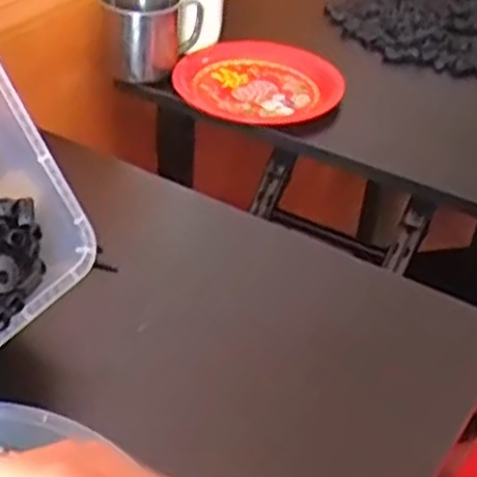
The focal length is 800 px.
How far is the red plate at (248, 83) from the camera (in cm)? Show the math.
Edge pixels: (170, 80), (345, 80)
Physical size ≈ 17.9 cm
Size in pixels = 345 - 170 = 175 px
Distance from the camera = focal length × physical size / size in pixels = 800 × 17.9 / 175 = 81.8 cm
